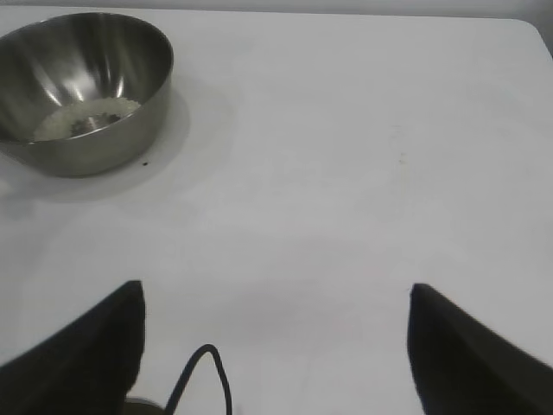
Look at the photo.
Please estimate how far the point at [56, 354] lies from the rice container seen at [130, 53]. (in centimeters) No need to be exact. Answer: 43 centimeters
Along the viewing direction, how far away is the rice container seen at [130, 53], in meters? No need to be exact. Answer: 0.46 meters
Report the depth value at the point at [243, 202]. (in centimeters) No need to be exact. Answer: 40 centimeters
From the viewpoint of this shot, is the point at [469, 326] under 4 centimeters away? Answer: No
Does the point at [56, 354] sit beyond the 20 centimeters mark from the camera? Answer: No
